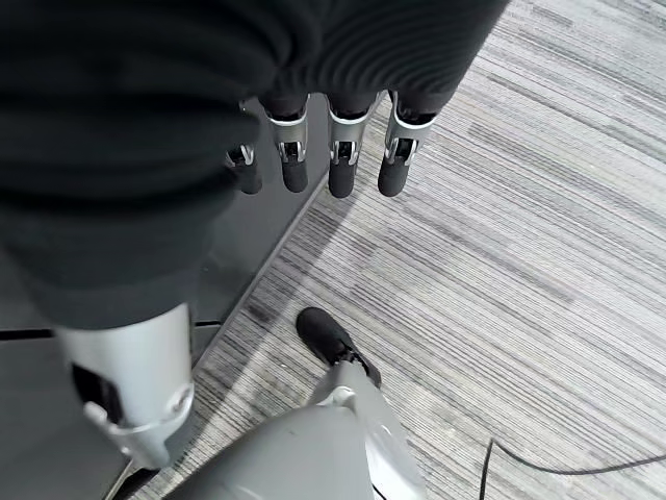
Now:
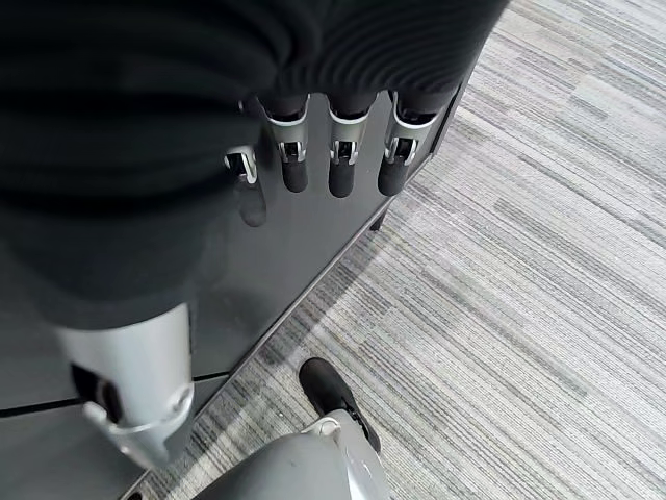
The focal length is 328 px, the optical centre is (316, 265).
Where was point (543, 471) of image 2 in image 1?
[538, 376]
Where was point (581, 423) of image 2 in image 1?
[569, 328]
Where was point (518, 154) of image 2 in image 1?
[487, 75]
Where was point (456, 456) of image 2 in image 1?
[454, 376]
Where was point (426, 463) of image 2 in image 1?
[426, 386]
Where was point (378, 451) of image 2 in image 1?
[379, 383]
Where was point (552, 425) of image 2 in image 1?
[542, 334]
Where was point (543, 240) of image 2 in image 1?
[519, 158]
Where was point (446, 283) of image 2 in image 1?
[429, 217]
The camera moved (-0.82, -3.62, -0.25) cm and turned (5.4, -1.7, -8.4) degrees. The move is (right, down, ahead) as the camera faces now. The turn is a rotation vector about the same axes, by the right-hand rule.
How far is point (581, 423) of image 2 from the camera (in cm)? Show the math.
Match in image 1: (569, 328)
Lens distortion: small
Without the rotation = (569, 328) rotated by (-5.4, 1.7, 8.4) degrees = (578, 402)
Disparity in y = 402 - 423 = -21 px
Pixels from centre = 402 - 265 = 137 px
Depth = (focal length × move down - pixels from centre × move ahead) / disparity = (328 × (-3.62) - 137 × (-0.25)) / (-21) = (-1187.36 - (-34.25)) / (-21) = -1153.11 / (-21) = 54.9 cm
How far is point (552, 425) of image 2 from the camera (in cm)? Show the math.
Match in image 1: (542, 334)
Lens distortion: small
Without the rotation = (542, 334) rotated by (-5.4, 1.7, 8.4) degrees = (548, 404)
Disparity in y = 404 - 425 = -21 px
Pixels from centre = 404 - 265 = 139 px
Depth = (focal length × move down - pixels from centre × move ahead) / disparity = (328 × (-3.62) - 139 × (-0.25)) / (-21) = (-1187.36 - (-34.75)) / (-21) = -1152.61 / (-21) = 54.9 cm
